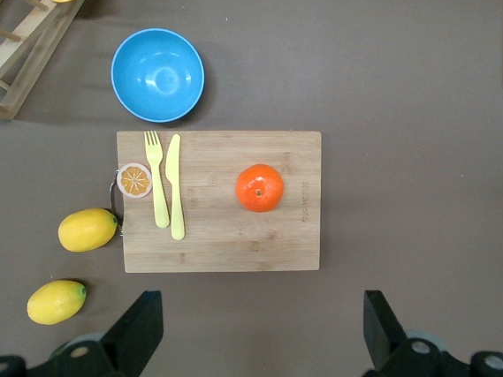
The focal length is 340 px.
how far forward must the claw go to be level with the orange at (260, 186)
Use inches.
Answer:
13.7 inches
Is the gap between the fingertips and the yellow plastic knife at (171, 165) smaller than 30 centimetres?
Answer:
no
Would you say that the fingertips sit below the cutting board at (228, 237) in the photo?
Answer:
yes
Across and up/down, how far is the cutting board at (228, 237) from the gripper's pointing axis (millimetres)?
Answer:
left: 87 millimetres, down: 90 millimetres
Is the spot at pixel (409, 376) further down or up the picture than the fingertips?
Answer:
down
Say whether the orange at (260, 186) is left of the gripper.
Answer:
yes
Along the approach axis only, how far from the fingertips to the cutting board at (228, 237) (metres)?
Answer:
0.406 metres
